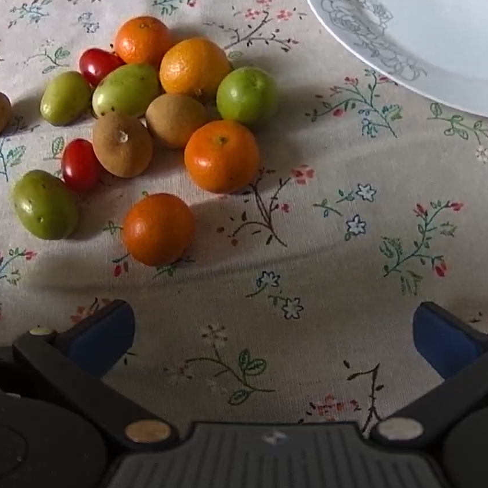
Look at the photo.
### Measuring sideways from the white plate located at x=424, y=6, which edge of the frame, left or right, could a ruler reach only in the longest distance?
Left.

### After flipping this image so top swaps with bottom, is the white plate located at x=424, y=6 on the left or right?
Right.

